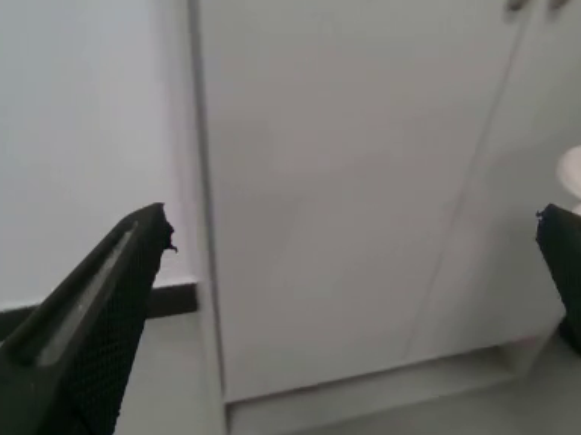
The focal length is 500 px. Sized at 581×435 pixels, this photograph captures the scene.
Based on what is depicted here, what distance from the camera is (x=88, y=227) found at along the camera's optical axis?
570 mm

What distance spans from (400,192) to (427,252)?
0.09 m

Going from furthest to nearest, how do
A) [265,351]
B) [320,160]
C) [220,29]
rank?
[265,351], [320,160], [220,29]

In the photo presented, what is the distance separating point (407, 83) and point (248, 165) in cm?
11.1

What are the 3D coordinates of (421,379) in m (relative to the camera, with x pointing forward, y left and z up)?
(0.678, -0.185, -0.231)

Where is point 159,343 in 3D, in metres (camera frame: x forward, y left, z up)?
(0.685, 0.183, -0.177)

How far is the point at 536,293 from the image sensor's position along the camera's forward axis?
1.744 ft

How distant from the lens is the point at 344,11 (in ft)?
0.87

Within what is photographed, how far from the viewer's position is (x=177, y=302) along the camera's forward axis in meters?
0.68

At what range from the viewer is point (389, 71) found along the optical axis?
0.974 ft

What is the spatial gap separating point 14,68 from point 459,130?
1.267 ft

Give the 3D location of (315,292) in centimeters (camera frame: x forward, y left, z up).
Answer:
(41.3, -2.1, -6.4)

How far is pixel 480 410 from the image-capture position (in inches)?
26.11

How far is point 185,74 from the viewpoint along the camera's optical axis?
0.847ft

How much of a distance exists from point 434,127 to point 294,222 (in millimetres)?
118

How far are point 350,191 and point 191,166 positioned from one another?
0.11m

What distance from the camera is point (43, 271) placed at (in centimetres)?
58.6

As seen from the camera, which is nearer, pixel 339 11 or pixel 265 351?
pixel 339 11

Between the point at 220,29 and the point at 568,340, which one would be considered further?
the point at 568,340

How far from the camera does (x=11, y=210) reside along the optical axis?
0.53 meters

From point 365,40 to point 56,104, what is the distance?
1.089 feet

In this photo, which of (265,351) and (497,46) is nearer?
(497,46)

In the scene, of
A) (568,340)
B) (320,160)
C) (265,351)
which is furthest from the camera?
(568,340)
